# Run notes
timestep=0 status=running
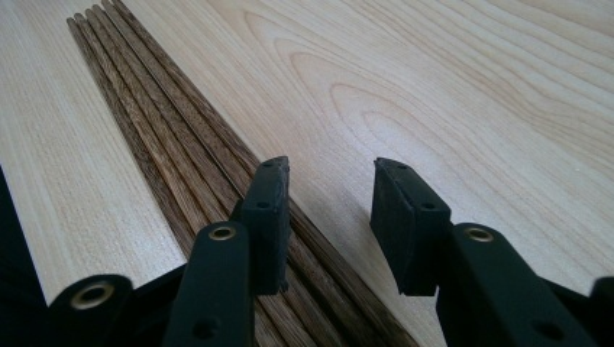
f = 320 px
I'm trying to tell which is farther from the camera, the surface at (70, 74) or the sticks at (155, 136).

The surface at (70, 74)

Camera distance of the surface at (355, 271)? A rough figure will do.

About 11 centimetres

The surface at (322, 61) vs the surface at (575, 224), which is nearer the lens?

The surface at (575, 224)

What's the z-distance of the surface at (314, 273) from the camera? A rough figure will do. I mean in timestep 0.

About 11 centimetres

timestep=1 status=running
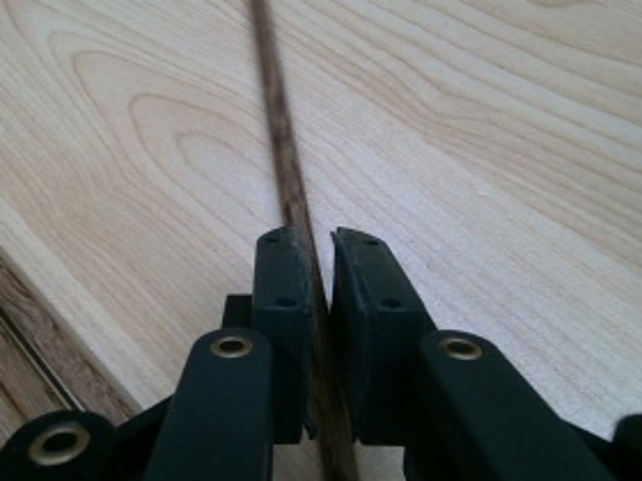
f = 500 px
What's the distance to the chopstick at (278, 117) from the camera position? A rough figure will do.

About 14 centimetres

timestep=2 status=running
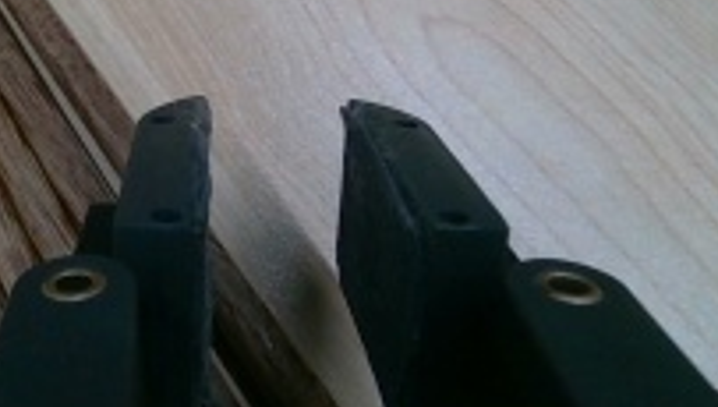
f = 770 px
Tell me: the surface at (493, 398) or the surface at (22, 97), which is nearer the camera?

The surface at (493, 398)

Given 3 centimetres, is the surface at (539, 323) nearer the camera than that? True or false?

False

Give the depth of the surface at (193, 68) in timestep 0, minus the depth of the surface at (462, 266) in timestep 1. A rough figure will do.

4 centimetres

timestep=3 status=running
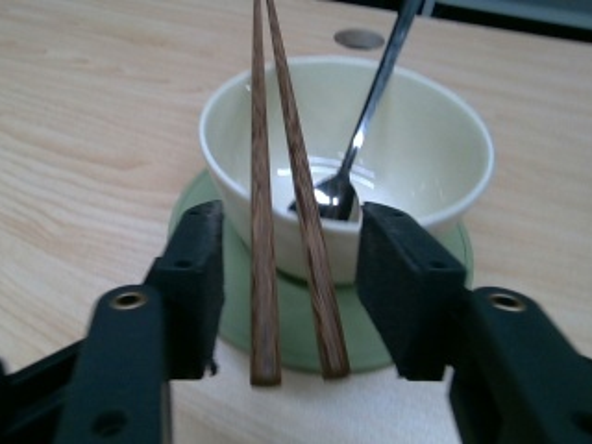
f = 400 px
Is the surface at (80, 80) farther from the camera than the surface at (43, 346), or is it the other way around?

The surface at (80, 80)

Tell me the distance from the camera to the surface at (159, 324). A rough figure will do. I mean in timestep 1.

About 11 centimetres

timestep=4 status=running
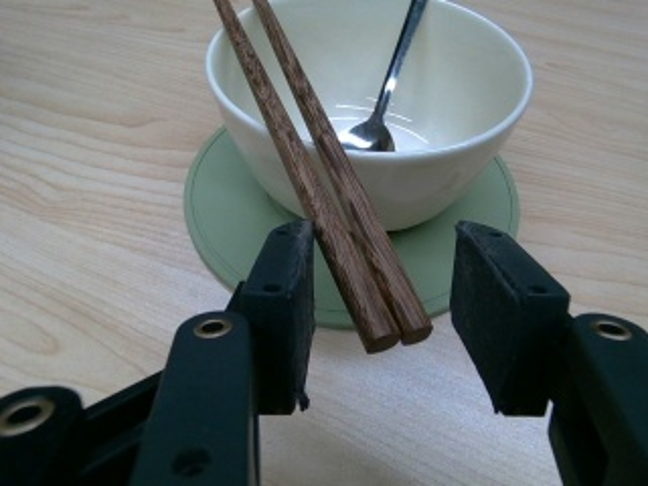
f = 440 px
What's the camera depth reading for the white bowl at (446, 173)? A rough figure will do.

About 14 centimetres

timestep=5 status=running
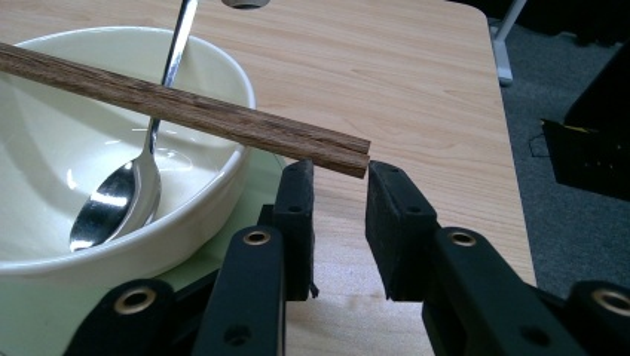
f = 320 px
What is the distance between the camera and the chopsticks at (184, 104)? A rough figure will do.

About 10 centimetres

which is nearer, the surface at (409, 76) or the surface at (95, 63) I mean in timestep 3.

The surface at (409, 76)

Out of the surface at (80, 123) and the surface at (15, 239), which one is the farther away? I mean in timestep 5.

The surface at (80, 123)

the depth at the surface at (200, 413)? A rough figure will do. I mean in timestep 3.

About 15 centimetres

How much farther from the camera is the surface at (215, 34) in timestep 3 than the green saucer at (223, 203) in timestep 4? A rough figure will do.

19 centimetres

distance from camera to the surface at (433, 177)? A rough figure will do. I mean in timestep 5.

About 20 centimetres

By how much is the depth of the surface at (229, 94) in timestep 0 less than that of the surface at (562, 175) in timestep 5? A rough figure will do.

91 centimetres

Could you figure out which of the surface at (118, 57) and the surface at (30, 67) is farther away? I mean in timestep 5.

The surface at (118, 57)

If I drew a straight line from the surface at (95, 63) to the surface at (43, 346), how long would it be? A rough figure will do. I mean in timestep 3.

About 27 centimetres

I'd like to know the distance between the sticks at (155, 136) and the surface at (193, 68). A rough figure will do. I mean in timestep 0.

About 4 centimetres

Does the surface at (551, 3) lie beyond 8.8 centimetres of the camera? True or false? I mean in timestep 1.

True

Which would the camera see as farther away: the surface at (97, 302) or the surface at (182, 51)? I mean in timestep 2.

The surface at (182, 51)

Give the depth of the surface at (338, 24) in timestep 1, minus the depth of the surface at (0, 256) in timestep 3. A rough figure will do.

-3 centimetres

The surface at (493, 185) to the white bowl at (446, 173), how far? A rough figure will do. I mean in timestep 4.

About 9 centimetres

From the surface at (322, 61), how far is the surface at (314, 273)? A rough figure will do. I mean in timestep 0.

About 10 centimetres

